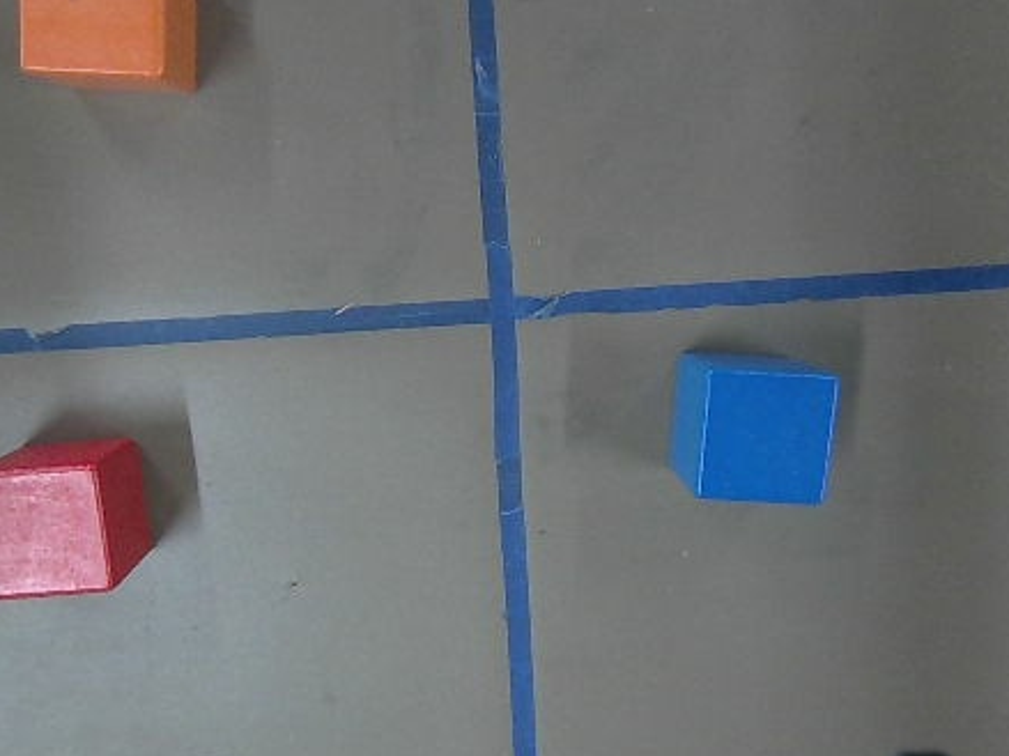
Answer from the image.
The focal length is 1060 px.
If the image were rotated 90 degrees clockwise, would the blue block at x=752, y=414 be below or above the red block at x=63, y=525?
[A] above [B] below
B
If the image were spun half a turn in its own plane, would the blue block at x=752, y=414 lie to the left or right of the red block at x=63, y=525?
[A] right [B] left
B
